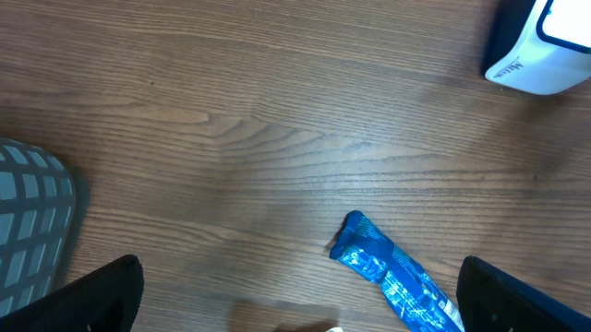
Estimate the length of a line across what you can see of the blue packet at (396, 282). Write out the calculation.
Actual span ≈ 4.8 cm
Opposite edges: (385, 295), (415, 262)
Span in the image = √((415 − 385)² + (295 − 262)²) = 45 px
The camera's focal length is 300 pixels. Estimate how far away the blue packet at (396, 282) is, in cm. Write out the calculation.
Distance from the camera = focal length × actual span / span in the image = 300 × 4.8 / 45 = 32.0 cm
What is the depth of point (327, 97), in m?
0.349
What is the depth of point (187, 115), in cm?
34.0
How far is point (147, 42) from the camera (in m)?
0.343
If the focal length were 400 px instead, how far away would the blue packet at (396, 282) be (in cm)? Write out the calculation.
Distance from the camera = focal length × actual span / span in the image = 400 × 4.8 / 45 = 42.7 cm
